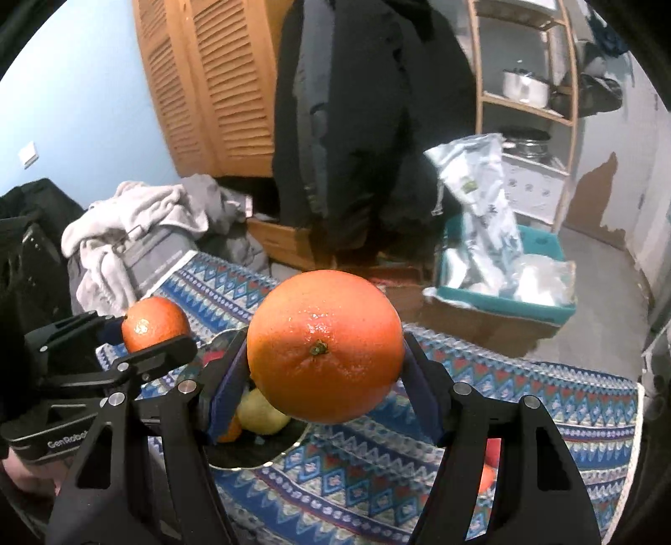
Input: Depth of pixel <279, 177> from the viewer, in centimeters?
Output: 68.5cm, roughly.
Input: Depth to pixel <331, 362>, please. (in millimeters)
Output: Estimated at 80mm.
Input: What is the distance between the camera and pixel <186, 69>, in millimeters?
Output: Its depth is about 617mm.
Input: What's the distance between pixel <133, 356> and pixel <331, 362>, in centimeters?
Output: Around 10.6cm.
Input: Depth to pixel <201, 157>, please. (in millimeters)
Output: That's 918mm.
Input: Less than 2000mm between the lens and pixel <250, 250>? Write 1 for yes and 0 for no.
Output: 1
